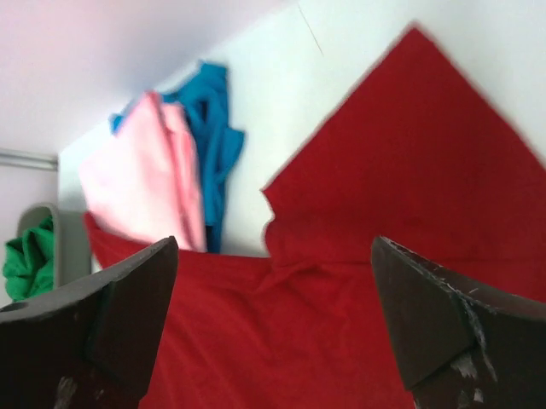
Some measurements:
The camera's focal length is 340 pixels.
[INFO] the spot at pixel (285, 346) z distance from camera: 305 mm
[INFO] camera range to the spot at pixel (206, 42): 384 mm
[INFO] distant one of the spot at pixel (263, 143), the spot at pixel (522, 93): the spot at pixel (263, 143)
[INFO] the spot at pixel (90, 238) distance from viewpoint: 415 mm
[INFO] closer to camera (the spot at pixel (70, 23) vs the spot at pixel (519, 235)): the spot at pixel (519, 235)
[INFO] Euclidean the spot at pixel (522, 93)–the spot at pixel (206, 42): 320 mm
